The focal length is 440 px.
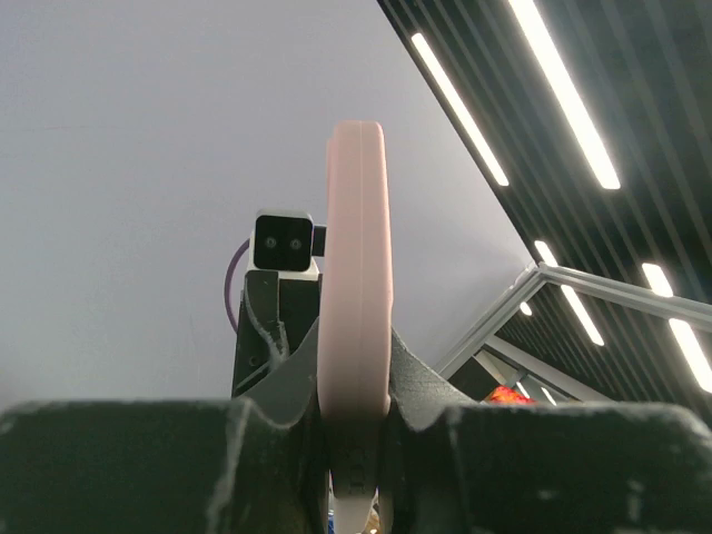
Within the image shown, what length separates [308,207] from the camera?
0.809 metres

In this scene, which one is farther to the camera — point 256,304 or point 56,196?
point 56,196

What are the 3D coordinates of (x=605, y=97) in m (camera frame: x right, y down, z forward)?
(1.124, -0.791, 1.969)

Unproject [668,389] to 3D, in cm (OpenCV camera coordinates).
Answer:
(244.0, 94.7, 340.5)

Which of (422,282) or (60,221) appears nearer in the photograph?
(60,221)

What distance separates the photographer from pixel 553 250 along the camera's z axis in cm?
327.2

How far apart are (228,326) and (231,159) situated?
30.0 centimetres

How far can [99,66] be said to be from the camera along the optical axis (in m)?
0.652

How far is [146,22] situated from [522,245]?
849 mm

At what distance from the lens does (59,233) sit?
67.6 centimetres

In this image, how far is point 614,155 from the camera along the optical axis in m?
2.160

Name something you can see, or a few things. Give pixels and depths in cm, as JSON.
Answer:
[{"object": "pink case", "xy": [356, 278], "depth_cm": 7.7}]

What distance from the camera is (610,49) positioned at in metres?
1.785

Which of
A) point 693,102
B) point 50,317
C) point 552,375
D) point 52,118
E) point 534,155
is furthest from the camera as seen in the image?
point 552,375

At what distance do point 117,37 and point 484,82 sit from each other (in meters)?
2.340

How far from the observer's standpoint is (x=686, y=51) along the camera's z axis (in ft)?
5.155

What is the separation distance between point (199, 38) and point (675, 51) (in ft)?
5.748

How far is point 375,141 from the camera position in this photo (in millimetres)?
100
